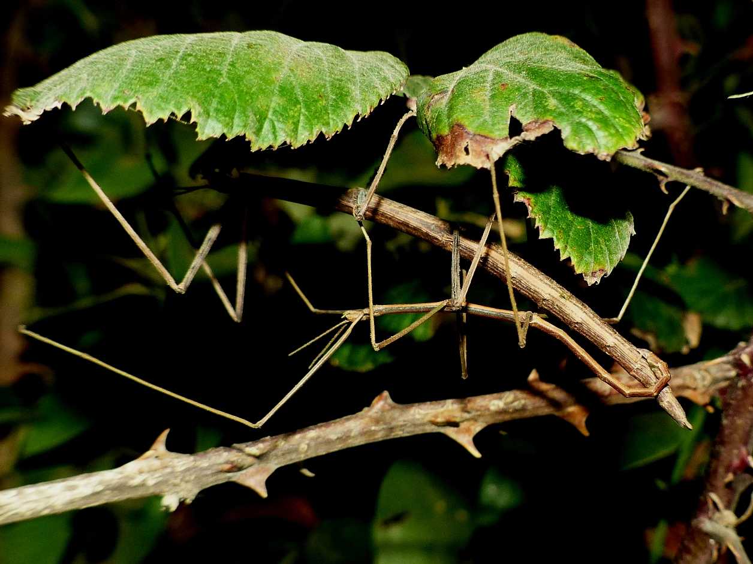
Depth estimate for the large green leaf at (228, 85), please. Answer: 0.09 metres
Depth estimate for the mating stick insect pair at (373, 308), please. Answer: 0.12 metres
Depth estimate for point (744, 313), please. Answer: 0.16 metres
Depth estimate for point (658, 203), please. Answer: 0.14 metres
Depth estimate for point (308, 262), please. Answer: 0.17 metres
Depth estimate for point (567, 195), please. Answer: 0.10 metres
